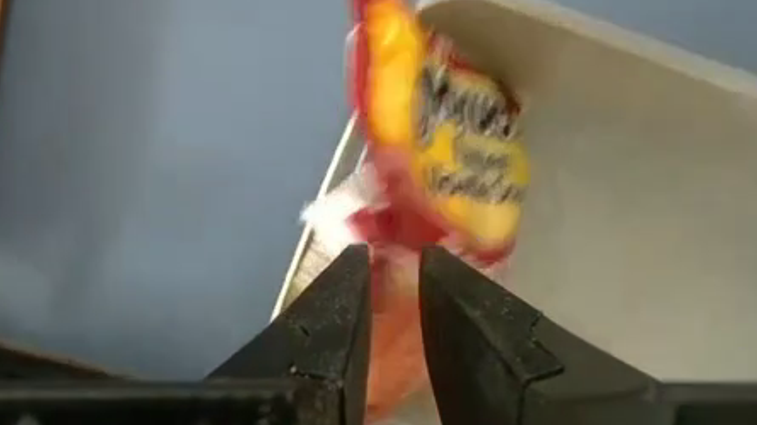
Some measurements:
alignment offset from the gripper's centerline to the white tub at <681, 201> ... 12.8 cm right, then 3.3 cm down.
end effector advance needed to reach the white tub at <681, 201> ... 11.2 cm.
